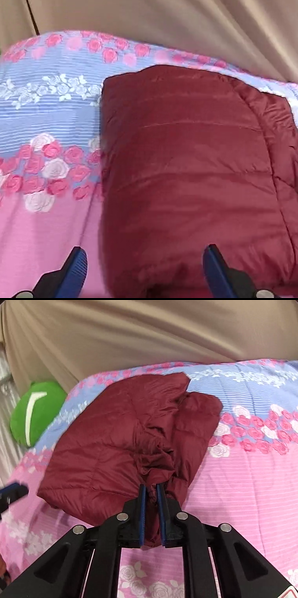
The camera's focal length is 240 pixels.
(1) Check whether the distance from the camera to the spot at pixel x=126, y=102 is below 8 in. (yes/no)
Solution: no
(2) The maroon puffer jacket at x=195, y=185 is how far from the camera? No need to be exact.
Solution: 7 in, roughly.
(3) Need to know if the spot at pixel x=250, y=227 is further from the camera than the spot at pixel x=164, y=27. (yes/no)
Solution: no
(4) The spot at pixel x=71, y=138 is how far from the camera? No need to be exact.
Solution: I'd estimate 14 in.
